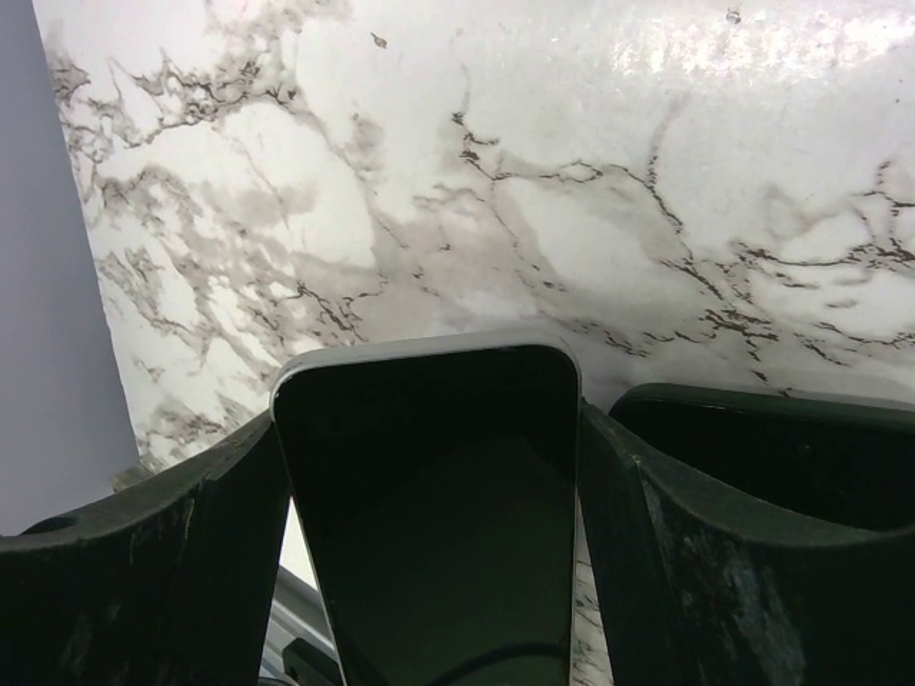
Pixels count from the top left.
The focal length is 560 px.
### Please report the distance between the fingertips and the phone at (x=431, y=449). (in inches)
Straight-line range from the fingertips to the phone at (x=431, y=449): 0.6 in.

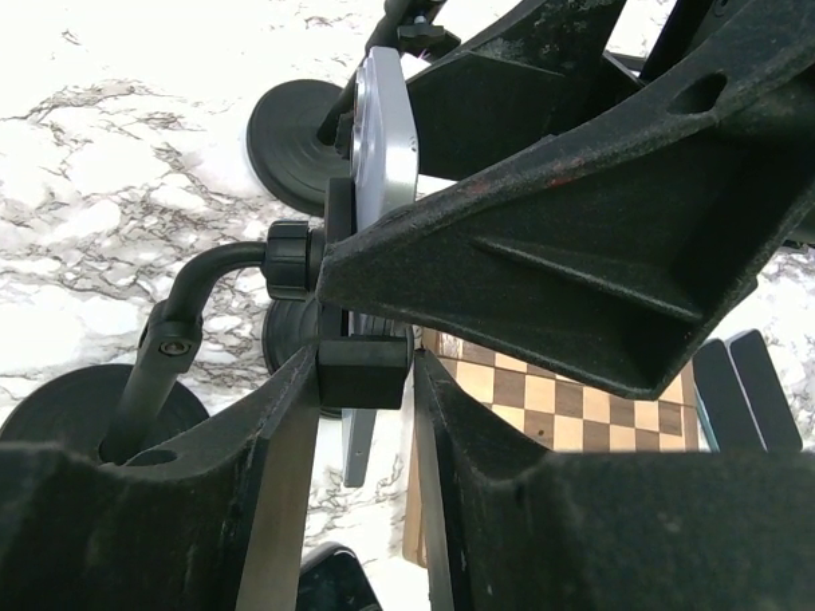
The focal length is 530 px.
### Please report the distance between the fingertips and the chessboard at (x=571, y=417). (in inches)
Straight-line range from the fingertips to the chessboard at (x=571, y=417): 13.1 in.

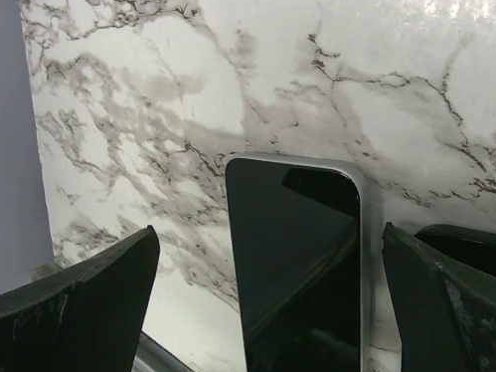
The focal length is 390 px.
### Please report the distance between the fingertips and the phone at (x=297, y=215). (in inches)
Straight-line range from the fingertips to the phone at (x=297, y=215): 0.9 in.

